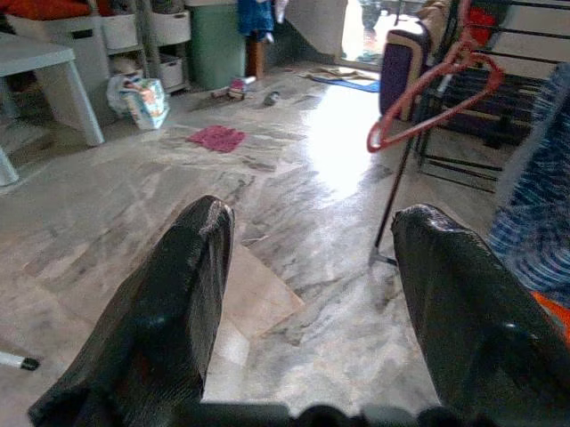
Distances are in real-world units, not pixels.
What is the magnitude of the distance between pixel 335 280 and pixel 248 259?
11.03 inches

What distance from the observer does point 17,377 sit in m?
0.84

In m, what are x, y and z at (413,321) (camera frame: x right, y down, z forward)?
(0.031, 0.027, 0.088)

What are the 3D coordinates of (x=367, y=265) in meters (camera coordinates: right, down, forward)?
(0.265, 0.172, 1.159)

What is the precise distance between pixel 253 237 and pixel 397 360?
58.8cm

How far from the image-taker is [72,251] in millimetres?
1157

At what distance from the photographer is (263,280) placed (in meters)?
1.09

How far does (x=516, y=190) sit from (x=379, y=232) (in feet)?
1.94

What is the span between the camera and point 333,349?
0.92 meters

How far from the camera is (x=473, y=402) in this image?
0.07m

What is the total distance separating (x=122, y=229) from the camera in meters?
1.25

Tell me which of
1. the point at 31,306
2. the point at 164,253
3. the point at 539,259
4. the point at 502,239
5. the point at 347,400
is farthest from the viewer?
the point at 31,306

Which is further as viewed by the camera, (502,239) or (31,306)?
(31,306)

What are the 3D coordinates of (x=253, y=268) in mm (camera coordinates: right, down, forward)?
(-97, 176, 1133)

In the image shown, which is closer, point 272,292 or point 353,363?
point 353,363

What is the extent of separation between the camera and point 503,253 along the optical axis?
1.862ft

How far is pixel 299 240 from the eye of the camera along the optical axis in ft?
4.07

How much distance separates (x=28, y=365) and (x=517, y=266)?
1.03 m

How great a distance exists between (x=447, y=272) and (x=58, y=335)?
109.3cm

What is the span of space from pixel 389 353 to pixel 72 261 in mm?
972

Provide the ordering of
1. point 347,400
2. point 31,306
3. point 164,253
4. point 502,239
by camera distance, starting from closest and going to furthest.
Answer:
point 164,253
point 502,239
point 347,400
point 31,306

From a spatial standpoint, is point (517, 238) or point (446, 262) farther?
point (517, 238)

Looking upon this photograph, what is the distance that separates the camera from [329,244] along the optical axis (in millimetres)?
1233
